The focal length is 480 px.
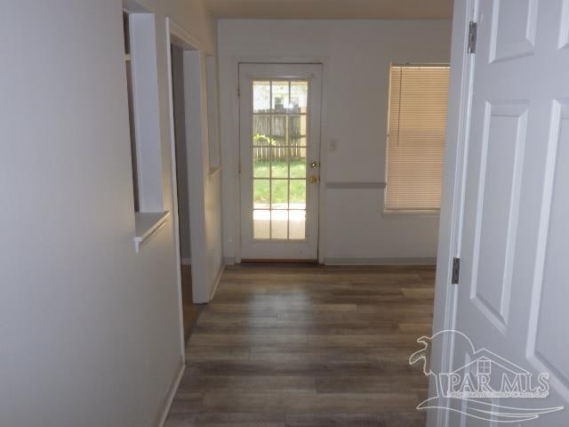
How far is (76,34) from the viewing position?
1470 millimetres

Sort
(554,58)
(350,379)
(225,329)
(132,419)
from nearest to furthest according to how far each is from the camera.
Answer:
1. (554,58)
2. (132,419)
3. (350,379)
4. (225,329)

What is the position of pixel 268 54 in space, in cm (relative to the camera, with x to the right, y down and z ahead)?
(-15, -155, 465)

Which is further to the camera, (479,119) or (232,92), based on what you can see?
(232,92)

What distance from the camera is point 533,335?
114 centimetres

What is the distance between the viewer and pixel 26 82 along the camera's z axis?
1156mm

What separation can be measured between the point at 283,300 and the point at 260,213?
1.22m

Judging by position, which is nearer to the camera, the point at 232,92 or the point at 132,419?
the point at 132,419

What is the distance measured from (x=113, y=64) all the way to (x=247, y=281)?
301 centimetres

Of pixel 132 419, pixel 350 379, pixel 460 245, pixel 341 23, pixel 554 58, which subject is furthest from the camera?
pixel 341 23

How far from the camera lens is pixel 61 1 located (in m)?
1.37

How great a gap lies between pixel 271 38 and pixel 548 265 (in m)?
4.08

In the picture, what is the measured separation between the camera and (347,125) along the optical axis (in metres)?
4.78

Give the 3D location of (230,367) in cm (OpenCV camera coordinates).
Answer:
(-34, 98, 301)

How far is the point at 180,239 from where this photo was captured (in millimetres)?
5062

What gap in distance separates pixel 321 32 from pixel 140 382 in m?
3.68

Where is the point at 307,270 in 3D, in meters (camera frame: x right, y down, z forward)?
(0.23, 0.59, 4.87)

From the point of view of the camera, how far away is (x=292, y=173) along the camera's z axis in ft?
16.2

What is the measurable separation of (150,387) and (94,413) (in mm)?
748

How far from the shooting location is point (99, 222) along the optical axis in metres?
1.63

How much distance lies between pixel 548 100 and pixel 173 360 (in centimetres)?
242

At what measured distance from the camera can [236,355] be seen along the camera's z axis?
10.4 ft

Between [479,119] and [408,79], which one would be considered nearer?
[479,119]
